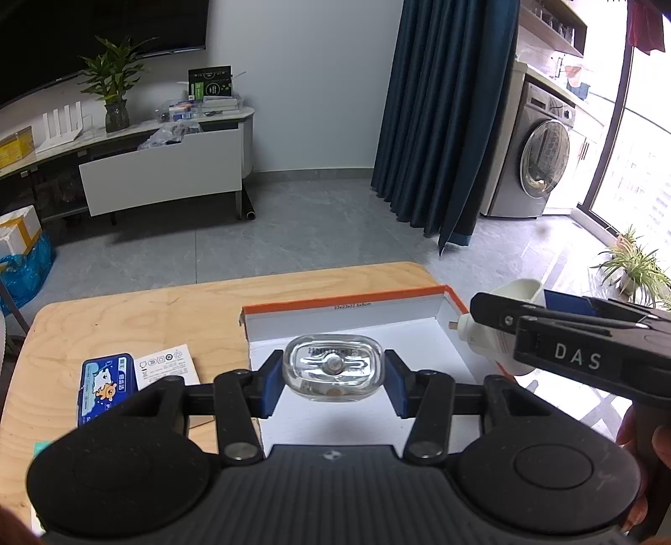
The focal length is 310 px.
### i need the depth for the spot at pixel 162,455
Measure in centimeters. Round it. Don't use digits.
five centimetres

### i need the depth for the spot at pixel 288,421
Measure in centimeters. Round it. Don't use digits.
twenty-five centimetres

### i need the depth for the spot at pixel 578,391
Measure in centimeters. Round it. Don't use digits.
seventy-four centimetres

